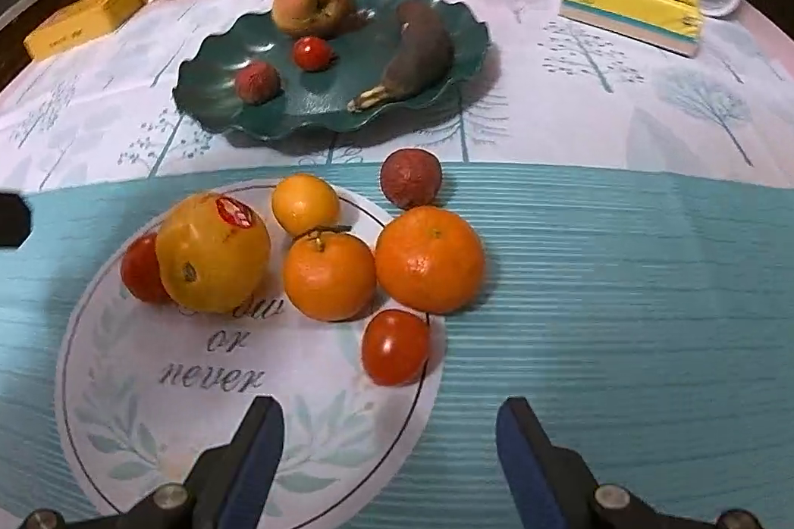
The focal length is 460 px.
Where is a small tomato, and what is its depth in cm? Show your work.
Location: (393, 339)
Endpoints: (395, 308), (395, 385)
Span in the image = 385 - 308 = 77 px
Real span ≈ 3.0 cm
Distance from the camera = focal length * real span / span in the image = 460 * 3.0 / 77 = 17.9 cm
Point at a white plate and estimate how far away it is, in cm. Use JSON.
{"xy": [153, 387], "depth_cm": 19.5}
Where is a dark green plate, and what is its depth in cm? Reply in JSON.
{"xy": [313, 100], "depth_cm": 30.4}
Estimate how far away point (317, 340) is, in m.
0.20
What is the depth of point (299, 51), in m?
0.31
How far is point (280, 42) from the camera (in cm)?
36.7
